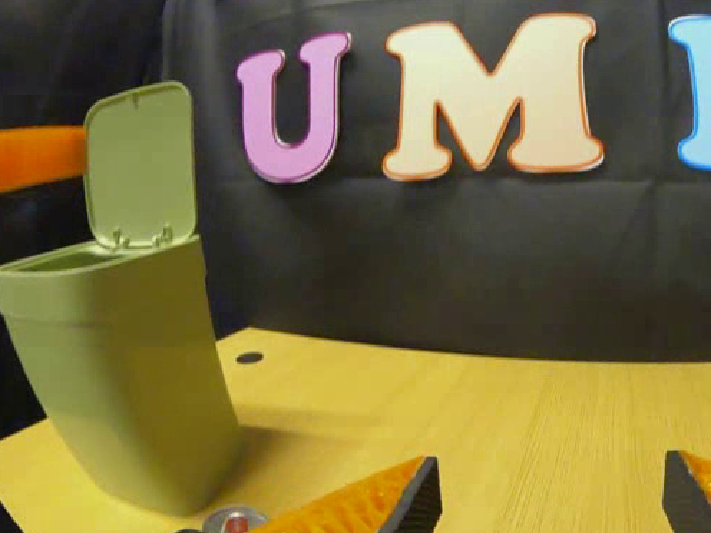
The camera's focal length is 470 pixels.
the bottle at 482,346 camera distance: No bottle visible.
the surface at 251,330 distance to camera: 1021 mm.
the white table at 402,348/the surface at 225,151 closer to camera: Not in this picture.
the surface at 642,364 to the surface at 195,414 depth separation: 132 mm.
